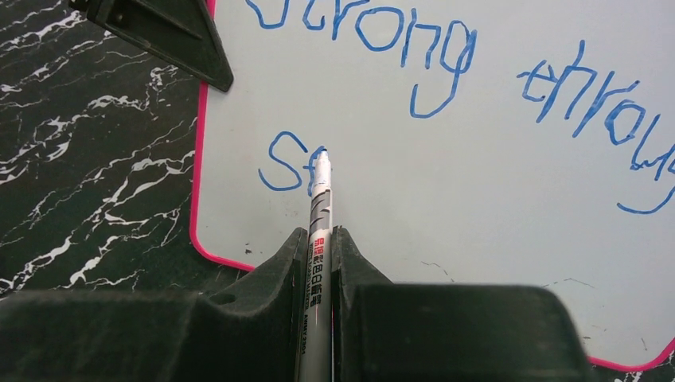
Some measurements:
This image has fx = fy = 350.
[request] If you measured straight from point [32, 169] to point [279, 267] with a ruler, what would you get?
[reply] Roughly 39 cm in a straight line.
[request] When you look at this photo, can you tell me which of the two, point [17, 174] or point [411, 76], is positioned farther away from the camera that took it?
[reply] The farther one is point [17, 174].
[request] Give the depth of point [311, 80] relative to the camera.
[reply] Roughly 23 cm from the viewpoint.
